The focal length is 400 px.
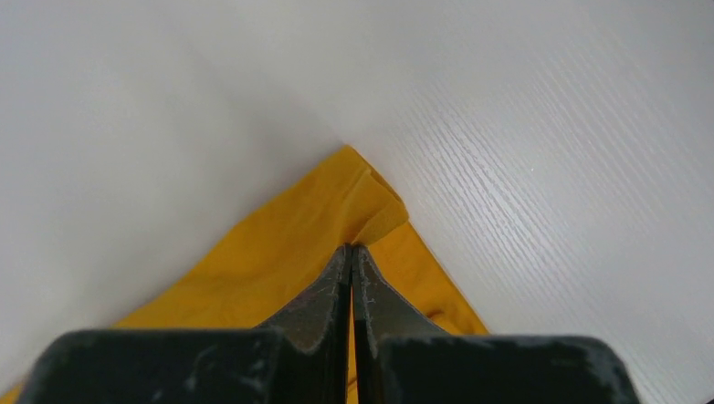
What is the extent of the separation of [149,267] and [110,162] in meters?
0.068

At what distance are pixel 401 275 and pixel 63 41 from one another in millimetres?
245

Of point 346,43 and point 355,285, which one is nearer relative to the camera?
point 355,285

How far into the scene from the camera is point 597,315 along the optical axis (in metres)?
0.227

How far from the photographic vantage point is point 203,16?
22.9cm

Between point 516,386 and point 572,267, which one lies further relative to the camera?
point 572,267

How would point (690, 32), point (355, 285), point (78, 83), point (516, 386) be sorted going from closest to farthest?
point (516, 386), point (355, 285), point (690, 32), point (78, 83)

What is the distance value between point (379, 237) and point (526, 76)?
0.124m

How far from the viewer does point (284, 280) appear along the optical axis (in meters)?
0.229

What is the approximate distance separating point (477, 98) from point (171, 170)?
0.185 meters

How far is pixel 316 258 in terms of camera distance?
0.226 metres

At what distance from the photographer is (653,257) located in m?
0.222

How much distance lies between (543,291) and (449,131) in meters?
0.108

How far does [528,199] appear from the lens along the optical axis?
22.4cm

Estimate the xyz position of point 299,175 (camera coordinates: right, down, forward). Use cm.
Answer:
(-3.3, -1.5, 23.2)

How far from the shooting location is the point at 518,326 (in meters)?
0.230

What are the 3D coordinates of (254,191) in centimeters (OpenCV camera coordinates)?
(-6.1, -0.6, 23.4)

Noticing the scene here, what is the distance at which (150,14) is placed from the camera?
231 mm

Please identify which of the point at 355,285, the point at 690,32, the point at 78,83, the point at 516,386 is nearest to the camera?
the point at 516,386

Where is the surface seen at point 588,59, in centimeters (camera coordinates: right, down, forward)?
(13.0, -8.0, 21.7)

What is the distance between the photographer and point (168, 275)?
24.1 centimetres

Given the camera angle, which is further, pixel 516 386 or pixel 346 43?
pixel 346 43

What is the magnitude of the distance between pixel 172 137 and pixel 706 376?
1.127ft
